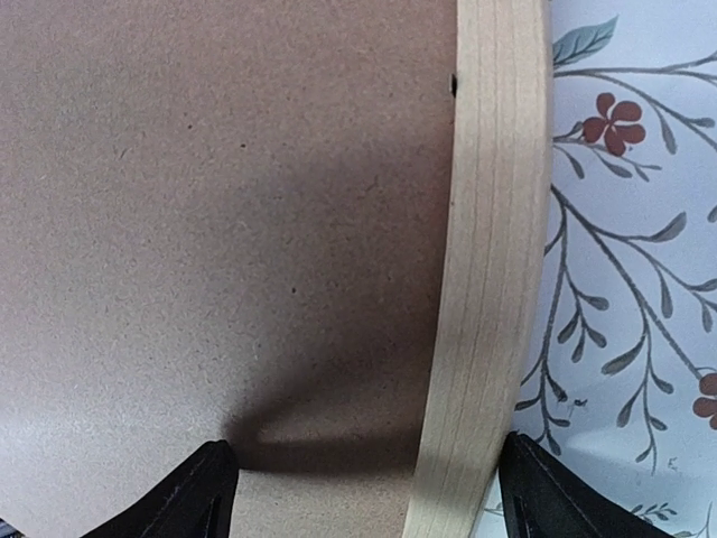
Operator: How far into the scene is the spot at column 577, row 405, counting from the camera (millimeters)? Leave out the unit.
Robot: 85
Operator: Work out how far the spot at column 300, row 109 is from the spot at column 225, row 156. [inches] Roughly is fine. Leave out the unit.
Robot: 1
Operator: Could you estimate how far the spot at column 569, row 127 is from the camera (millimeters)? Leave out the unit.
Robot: 79
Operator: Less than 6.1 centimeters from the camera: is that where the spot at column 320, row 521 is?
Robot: No.
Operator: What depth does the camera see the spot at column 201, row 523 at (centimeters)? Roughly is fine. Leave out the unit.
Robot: 8
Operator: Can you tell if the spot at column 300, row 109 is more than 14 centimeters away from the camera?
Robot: No.
